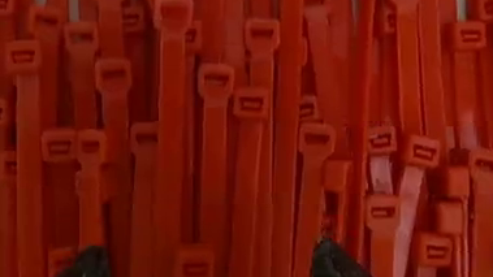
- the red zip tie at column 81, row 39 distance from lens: 137 millimeters
